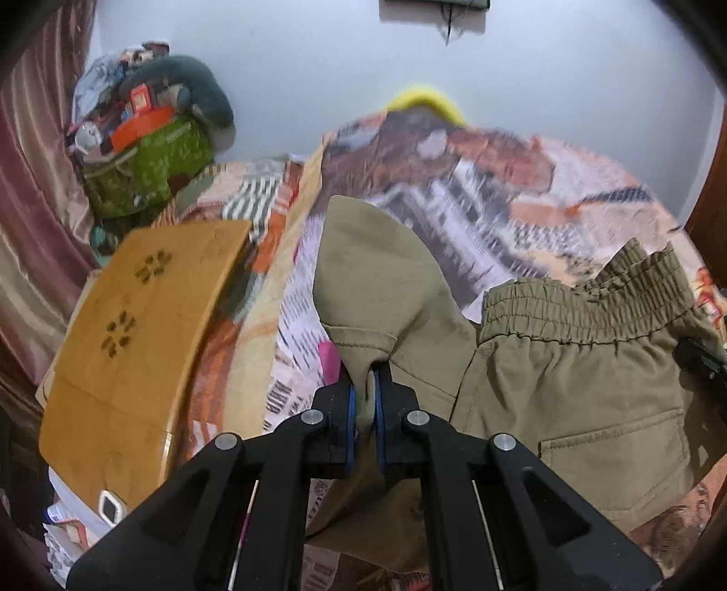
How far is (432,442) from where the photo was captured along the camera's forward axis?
6.7 cm

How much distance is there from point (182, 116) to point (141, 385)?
1.186 m

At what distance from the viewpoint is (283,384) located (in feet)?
0.762

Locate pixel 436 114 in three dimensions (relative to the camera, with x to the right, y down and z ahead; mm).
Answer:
(299, -749, 977)

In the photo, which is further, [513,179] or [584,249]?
[513,179]

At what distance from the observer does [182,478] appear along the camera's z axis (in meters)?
0.046

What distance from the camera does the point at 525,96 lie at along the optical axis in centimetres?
83.9

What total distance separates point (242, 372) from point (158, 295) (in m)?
0.219

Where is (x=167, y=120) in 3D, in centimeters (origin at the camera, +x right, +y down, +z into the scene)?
(-80.9, -70.6, 76.1)

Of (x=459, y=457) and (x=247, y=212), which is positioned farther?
(x=247, y=212)

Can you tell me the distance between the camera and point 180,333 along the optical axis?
0.957ft

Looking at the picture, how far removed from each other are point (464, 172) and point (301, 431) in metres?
0.396

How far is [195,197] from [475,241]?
0.610m

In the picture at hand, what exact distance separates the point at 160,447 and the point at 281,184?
0.547 metres

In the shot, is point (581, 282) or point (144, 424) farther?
point (581, 282)

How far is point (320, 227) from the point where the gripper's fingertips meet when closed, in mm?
245

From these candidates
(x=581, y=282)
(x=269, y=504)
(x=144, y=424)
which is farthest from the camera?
(x=581, y=282)

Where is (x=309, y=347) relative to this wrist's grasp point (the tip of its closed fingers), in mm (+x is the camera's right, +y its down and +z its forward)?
(-52, 16, 125)

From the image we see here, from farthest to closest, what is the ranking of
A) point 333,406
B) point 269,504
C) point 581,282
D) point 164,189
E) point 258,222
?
point 164,189, point 258,222, point 581,282, point 333,406, point 269,504

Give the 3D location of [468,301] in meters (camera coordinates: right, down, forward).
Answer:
(0.119, 0.010, 0.308)

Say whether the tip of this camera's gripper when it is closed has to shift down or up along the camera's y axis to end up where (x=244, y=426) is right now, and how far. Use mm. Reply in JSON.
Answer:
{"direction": "down", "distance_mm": 78}

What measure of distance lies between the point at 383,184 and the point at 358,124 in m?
0.175

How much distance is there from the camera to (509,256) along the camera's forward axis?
1.102ft

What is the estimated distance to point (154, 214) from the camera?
36.14 inches

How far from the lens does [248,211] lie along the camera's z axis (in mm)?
526

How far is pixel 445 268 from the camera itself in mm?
319

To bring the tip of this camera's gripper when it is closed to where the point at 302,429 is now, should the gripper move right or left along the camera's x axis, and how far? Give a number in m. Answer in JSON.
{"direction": "left", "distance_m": 0.018}
